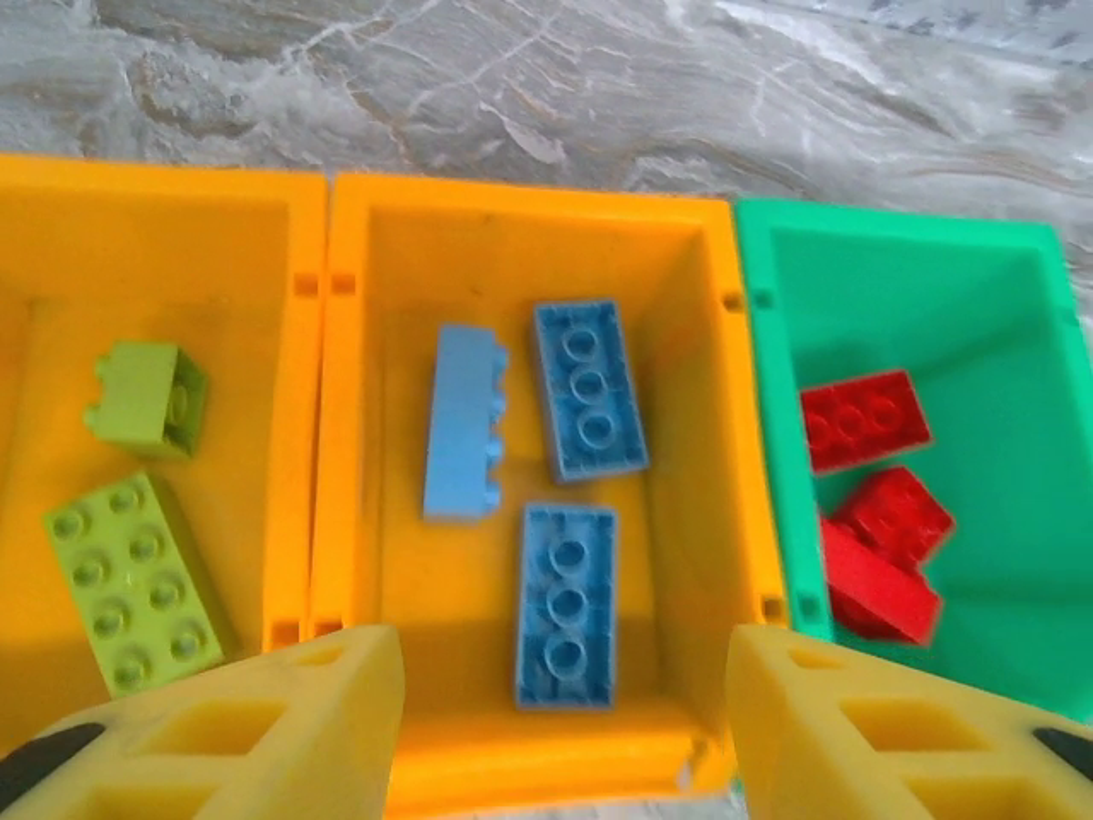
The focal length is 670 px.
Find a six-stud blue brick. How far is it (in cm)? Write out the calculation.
Pixel: (586, 385)
Endpoints: (571, 302), (602, 475)
Span in pixels = √((602 − 571)² + (475 − 302)²) = 176 px
Actual span ≈ 6.4 cm
Distance from the camera = focal length × actual span / span in pixels = 670 × 6.4 / 176 = 24.4 cm
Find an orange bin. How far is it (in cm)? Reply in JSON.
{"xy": [427, 255], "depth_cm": 21.2}
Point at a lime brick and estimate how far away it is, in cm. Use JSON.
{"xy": [142, 590], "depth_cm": 19.9}
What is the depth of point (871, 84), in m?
0.34
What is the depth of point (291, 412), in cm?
16.7
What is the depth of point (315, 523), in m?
0.16
